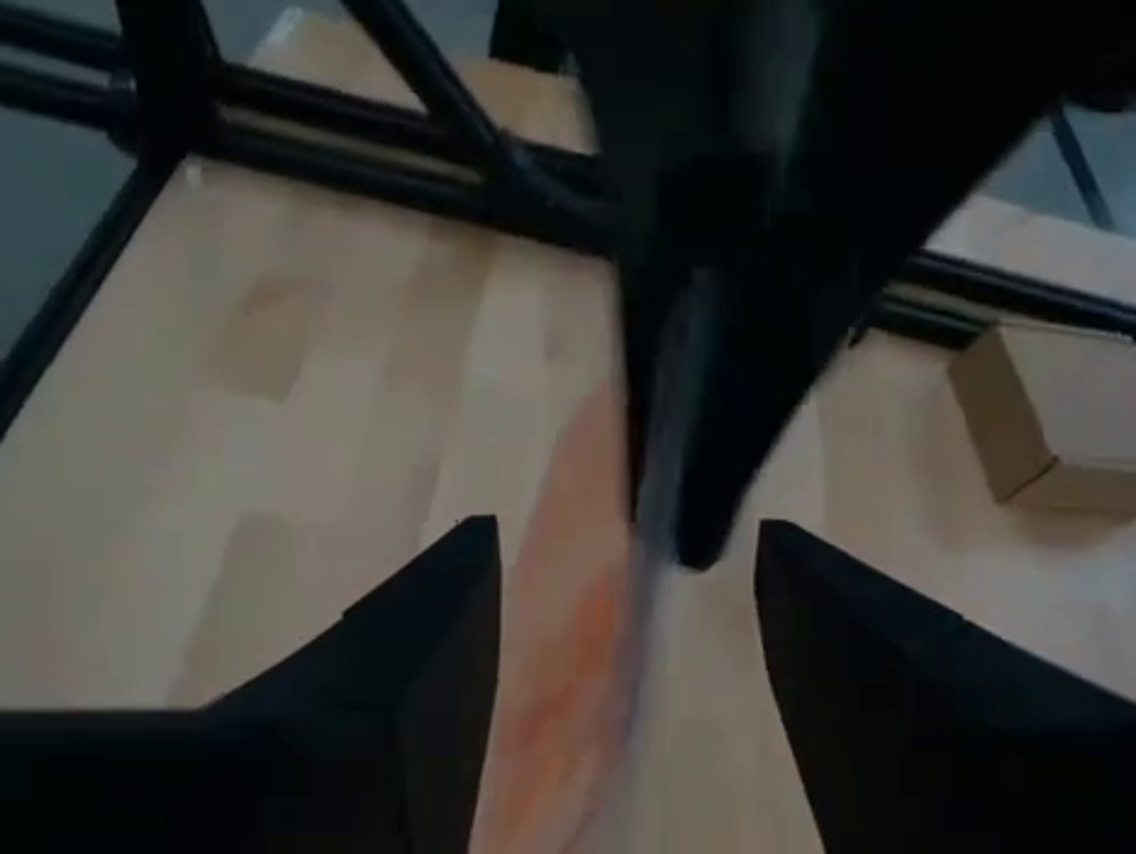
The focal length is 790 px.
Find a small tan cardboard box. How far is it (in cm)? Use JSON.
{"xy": [1086, 447], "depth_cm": 44.8}
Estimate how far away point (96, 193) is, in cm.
47.3
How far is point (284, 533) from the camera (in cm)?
37.4
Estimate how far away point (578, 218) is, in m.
0.511
